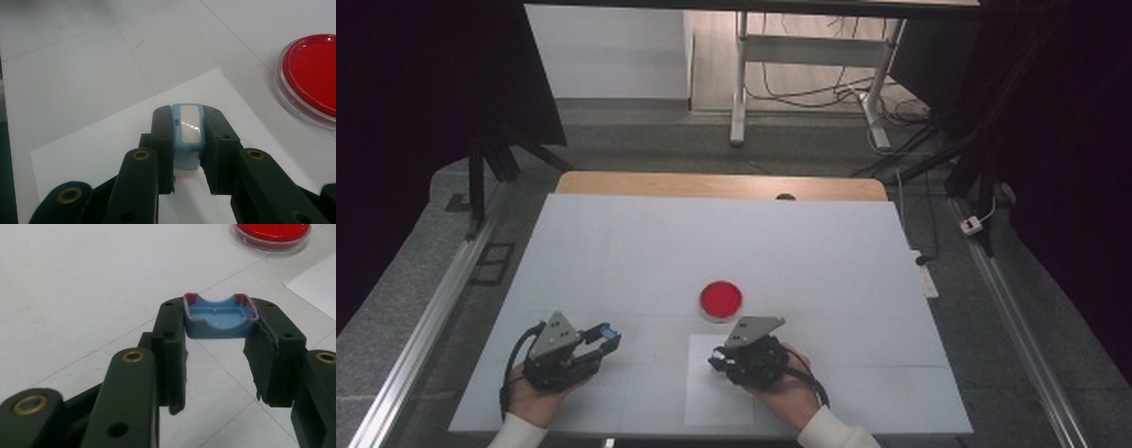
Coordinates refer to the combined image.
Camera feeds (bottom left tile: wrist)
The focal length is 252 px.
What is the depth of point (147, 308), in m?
0.196
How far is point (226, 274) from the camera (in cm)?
22.3
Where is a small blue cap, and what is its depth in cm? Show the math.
Position in the image: (220, 315)
Edge pixels: (221, 300), (221, 338)
Size in pixels = 338 - 300 = 38 px
Physical size ~ 1.3 cm
Depth = focal length * physical size / size in pixels = 252 * 1.3 / 38 = 8.6 cm
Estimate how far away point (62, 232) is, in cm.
25.0
